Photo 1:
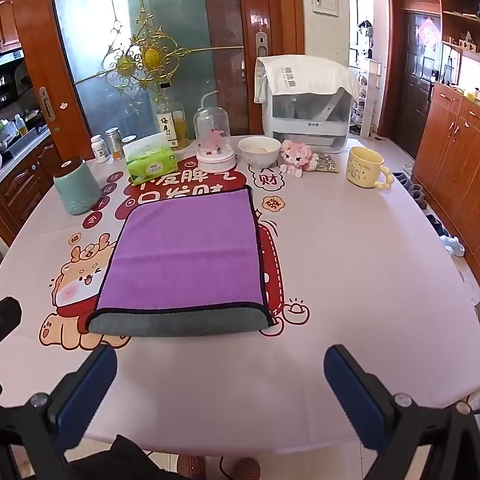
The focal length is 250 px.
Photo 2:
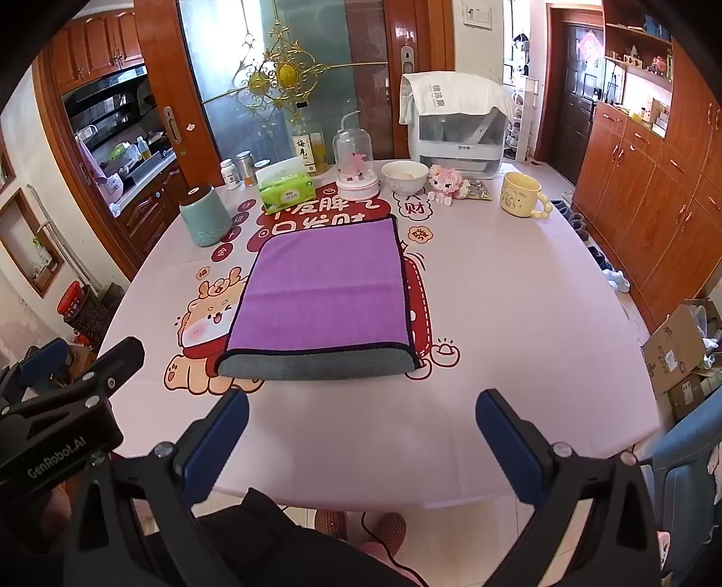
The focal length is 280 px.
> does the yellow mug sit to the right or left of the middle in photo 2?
right
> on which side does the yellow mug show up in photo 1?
right
